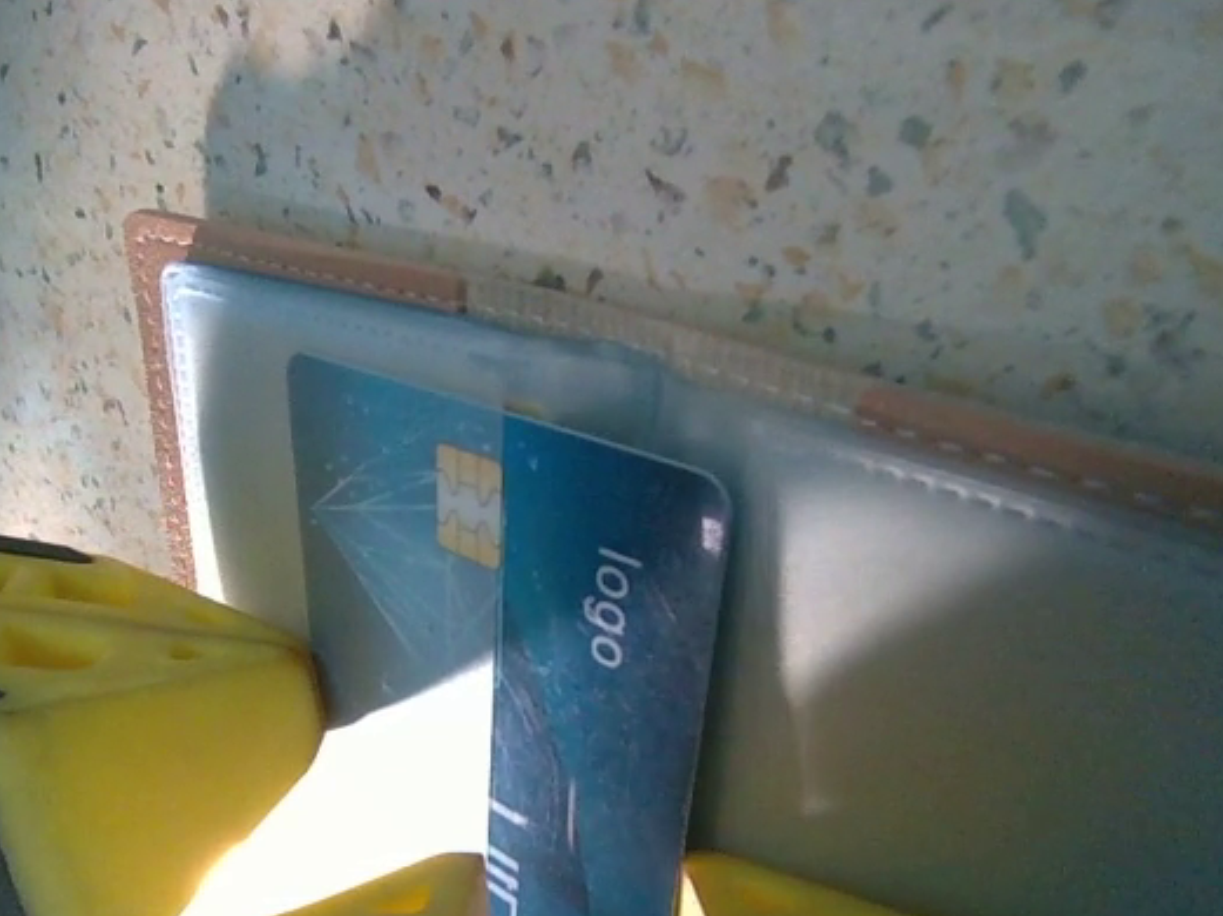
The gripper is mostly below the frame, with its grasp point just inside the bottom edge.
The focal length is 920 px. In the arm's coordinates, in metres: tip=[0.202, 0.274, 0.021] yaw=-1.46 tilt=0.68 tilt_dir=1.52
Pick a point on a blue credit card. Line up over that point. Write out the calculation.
Blue credit card: at (597, 759)
Spot straight below the gripper: (598, 880)
Error right in the picture ≈ 0.001 m
Error up in the picture ≈ 0.015 m
Picture right, in the arm's axes = (cos(yaw), sin(yaw)) = (cos(-1.46), sin(-1.46)) = (0.111, -0.994)
Picture up, in the arm's axes = (-sin(yaw), cos(yaw)) = (0.994, 0.111)
Move = error right * picture right + error up * picture up = 0.001 * (0.111, -0.994) + 0.015 * (0.994, 0.111) = (0.015, 0.001) m
Target = tip + move = (0.202, 0.274) + (0.015, 0.001) = (0.217, 0.275) m
Length of the move = sqrt(0.015^2 + 0.001^2) = 0.015 m
Lined up before moving (within 0.02 m)? 0.015 < 0.02, so yes
